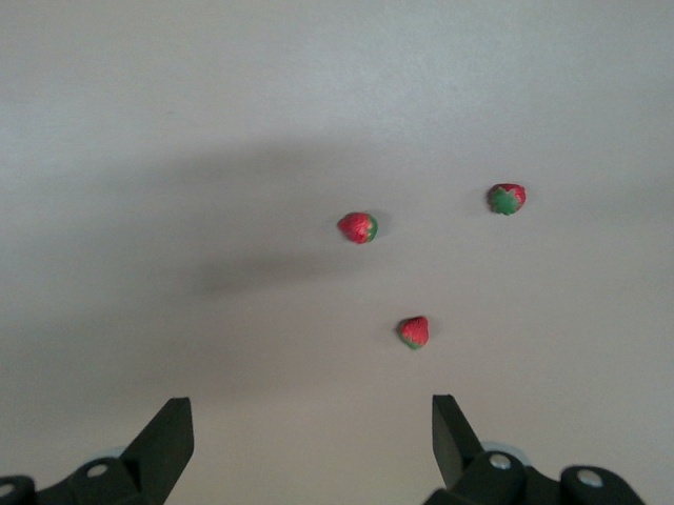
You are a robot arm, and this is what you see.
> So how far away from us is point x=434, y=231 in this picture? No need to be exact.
43 centimetres
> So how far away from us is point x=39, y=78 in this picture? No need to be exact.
37 centimetres
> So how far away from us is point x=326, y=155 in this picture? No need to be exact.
41 centimetres
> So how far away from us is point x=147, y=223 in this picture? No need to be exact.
42 centimetres
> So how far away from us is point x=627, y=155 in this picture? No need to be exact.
41 centimetres
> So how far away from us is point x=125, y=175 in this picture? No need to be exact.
41 centimetres
